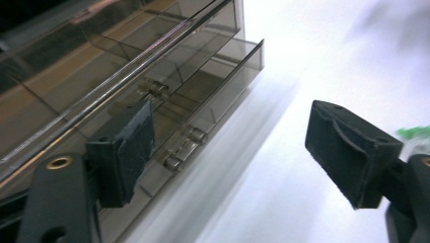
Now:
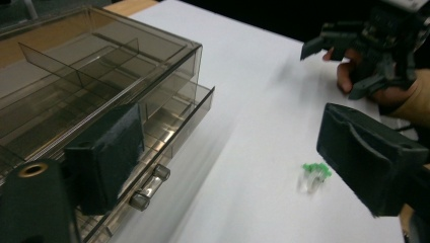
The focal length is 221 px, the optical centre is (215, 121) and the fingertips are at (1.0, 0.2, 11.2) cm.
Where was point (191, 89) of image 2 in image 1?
[239, 48]
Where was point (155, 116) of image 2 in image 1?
[193, 80]
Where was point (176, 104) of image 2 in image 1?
[221, 67]
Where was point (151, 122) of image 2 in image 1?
[189, 85]
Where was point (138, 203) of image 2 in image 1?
[172, 166]
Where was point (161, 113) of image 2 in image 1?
[201, 77]
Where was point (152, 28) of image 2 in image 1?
out of view
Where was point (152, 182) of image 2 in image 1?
[187, 146]
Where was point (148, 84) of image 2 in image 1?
[170, 43]
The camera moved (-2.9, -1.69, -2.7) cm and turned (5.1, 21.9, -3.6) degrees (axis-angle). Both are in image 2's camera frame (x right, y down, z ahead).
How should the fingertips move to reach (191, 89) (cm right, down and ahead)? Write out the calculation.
In image 1: (239, 48)
Lens distortion: small
Corrected for the turn = (239, 48) rotated by (-5.1, -21.9, 3.6) degrees = (157, 67)
Shift in x = 157 - 191 = -34 px
Pixels from centre = 157 - 215 = -58 px
Depth = (focal length * move right - pixels from centre * move ahead) / shift = (221 * (-2.9) - (-58) * (-2.7)) / (-34) = (-640.9 - 156.6) / (-34) = -797.5 / (-34) = 23.5 cm
Right of the camera = (x - centre x) * depth / focal length = (191 - 215) * 23.5 / 221 = -2.6 cm
Down from the camera = (y - centre y) * depth / focal length = (89 - 121) * 23.5 / 221 = -3.4 cm
From the fingertips = (right, down, depth) - fingertips = (-2.6, -3.4, 23.5) - (1.0, 0.2, 11.2) = (-3.6, -3.6, 12.3) cm
Between the fingers? no
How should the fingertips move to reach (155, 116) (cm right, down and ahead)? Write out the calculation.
In image 1: (193, 80)
Lens distortion: small
Corrected for the turn = (193, 80) rotated by (-5.1, -21.9, 3.6) degrees = (103, 92)
Shift in x = 103 - 155 = -52 px
Pixels from centre = 103 - 215 = -112 px
Depth = (focal length * move right - pixels from centre * move ahead) / shift = (221 * (-2.9) - (-112) * (-2.7)) / (-52) = (-640.9 - 302.4) / (-52) = -943.3 / (-52) = 18.1 cm
Right of the camera = (x - centre x) * depth / focal length = (155 - 215) * 18.1 / 221 = -4.9 cm
Down from the camera = (y - centre y) * depth / focal length = (116 - 121) * 18.1 / 221 = -0.4 cm
From the fingertips = (right, down, depth) - fingertips = (-4.9, -0.4, 18.1) - (1.0, 0.2, 11.2) = (-5.9, -0.6, 6.9) cm
Between the fingers? no
